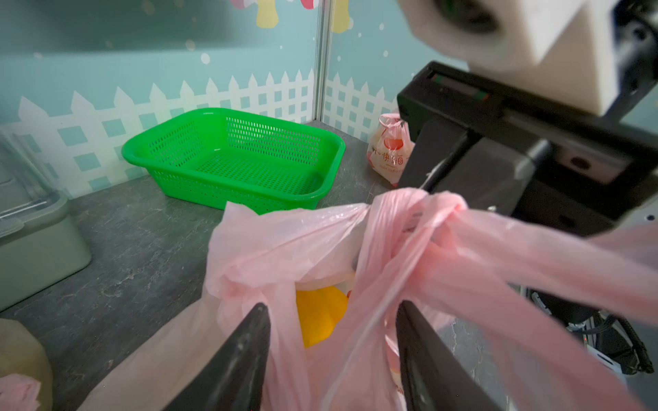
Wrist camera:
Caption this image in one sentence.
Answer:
Robot grippers around a pink plastic bag on a dark grey surface, with a green basket behind.
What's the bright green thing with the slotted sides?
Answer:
It's an empty plastic basket.
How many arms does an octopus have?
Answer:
Eight
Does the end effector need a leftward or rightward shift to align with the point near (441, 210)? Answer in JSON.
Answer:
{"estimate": "right"}
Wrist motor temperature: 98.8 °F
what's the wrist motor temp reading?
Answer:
The wrist motor temperature reads 98.8 °F.
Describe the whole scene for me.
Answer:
A gripper with dark fingers is at a pink plastic bag with something yellow inside, and part of another robot arm is close by on the right. Behind them, a green plastic basket sits on a dark grey surface. The backdrop is pale blue-green with a white picket fence design.
